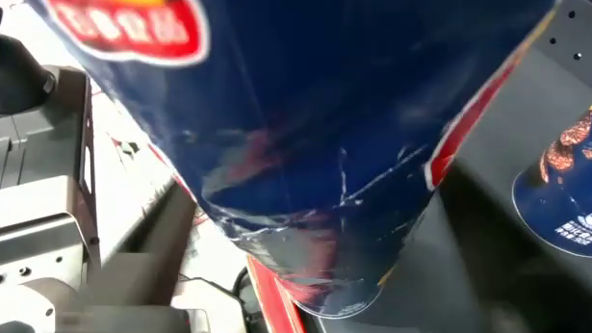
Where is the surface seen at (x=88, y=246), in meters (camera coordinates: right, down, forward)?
(-0.225, 0.087, 0.338)

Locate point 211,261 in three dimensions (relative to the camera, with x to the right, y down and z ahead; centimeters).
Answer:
(-28.1, 31.5, 104.8)

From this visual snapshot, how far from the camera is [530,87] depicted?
0.279m

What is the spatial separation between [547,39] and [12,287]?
1.824 feet

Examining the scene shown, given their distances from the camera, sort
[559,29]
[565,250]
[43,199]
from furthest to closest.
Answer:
[43,199] → [559,29] → [565,250]

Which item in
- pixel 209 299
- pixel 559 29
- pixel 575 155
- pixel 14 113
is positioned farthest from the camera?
pixel 209 299

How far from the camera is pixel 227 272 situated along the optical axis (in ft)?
3.356

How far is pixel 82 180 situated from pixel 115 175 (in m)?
0.841

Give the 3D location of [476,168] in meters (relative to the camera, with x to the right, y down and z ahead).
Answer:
(0.135, 0.002, 0.237)

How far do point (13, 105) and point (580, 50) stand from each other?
59.7 cm

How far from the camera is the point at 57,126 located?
38.9 centimetres

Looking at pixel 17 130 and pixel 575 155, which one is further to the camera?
pixel 17 130

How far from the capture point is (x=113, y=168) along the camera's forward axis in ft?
3.680

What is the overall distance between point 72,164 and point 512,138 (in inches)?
17.51

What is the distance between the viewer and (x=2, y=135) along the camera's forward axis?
1.231 feet

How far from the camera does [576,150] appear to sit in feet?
0.536

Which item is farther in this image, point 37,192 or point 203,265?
point 203,265

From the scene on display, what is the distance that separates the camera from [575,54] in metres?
0.280

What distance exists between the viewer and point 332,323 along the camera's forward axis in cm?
17.7

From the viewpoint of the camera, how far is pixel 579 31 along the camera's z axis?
27.4 centimetres

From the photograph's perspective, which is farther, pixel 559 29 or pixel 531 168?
pixel 559 29

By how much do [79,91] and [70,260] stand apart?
0.232 meters

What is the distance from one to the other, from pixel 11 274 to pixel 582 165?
473mm
